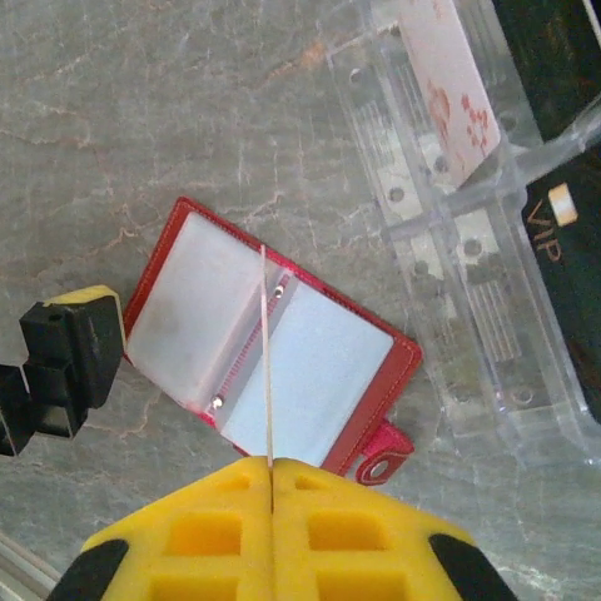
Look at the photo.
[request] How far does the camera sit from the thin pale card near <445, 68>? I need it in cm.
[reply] Around 18.6 centimetres.
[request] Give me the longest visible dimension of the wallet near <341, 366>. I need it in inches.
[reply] 7.0 inches end to end.
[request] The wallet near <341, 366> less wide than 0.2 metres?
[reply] Yes.
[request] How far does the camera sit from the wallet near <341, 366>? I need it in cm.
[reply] The depth is 24.5 centimetres.
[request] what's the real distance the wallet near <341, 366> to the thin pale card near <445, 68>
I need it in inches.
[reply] About 5.5 inches apart.
